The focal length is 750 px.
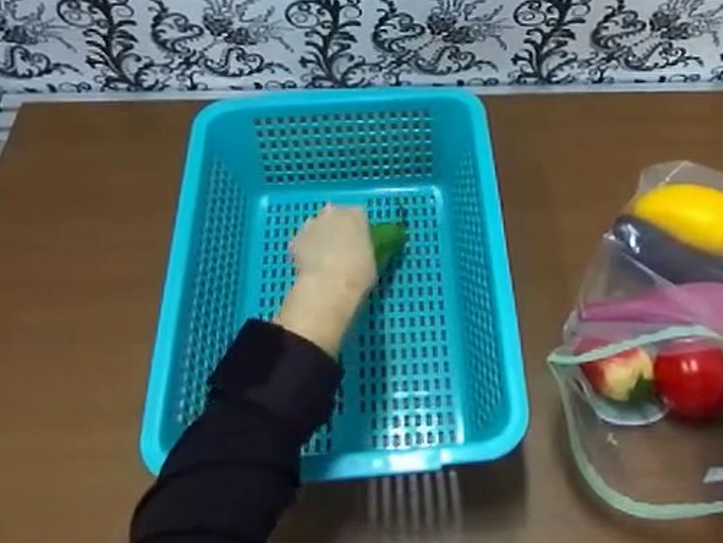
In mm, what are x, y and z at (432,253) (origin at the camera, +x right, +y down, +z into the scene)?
(68, -18, 715)

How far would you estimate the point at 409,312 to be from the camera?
684mm

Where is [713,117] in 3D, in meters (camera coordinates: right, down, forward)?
(0.409, -0.177, 0.827)

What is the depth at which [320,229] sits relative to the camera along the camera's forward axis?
552mm

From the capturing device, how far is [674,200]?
26.51 inches

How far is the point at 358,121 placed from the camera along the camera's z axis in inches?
28.18

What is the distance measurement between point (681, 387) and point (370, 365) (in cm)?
26.0

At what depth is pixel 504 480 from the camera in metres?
0.604

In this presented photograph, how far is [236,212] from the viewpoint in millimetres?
723

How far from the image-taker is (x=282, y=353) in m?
0.461

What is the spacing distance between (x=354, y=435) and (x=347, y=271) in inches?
6.84

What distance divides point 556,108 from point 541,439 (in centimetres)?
42.9

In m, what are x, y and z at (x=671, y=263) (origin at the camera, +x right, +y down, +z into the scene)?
(0.273, -0.006, 0.641)

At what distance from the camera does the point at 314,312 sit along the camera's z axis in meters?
0.497

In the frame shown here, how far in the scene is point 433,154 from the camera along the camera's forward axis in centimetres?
72.4

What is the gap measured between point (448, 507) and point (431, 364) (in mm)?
119
